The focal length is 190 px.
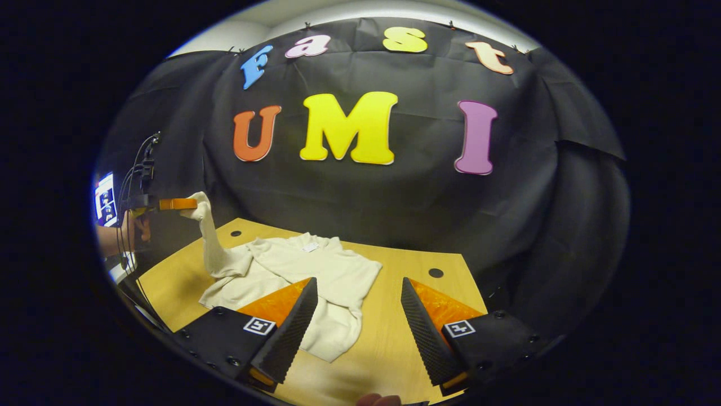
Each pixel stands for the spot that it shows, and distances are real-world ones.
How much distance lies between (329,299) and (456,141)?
2.242 ft

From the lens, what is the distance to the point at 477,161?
1.764ft

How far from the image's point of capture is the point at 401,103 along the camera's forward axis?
0.526 metres

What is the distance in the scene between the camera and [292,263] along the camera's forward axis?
549 millimetres

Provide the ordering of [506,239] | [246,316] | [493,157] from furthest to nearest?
[506,239], [493,157], [246,316]

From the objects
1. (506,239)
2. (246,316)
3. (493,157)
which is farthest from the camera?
(506,239)

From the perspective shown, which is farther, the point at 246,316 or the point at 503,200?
the point at 503,200

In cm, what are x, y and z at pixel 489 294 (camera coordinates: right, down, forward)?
(68.7, 52.8, 68.1)

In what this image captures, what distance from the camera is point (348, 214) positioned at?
2.310ft

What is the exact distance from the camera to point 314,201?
0.717m

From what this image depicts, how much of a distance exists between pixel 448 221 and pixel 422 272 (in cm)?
23.9

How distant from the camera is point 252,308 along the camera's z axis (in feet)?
0.267

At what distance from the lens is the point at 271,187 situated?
2.436ft

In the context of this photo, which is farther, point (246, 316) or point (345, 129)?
point (345, 129)

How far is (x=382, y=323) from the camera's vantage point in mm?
348

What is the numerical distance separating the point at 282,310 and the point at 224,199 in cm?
108.3

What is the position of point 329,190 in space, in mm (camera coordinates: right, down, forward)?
(-122, -75, 683)

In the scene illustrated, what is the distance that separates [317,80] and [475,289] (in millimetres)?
1045

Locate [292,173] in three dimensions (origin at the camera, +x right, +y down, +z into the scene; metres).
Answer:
(-0.287, -0.160, 0.696)

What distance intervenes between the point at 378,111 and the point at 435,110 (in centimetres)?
20.4

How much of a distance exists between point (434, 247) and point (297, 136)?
2.465 ft

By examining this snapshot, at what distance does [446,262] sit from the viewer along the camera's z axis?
0.603m

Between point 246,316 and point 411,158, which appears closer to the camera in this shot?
point 246,316
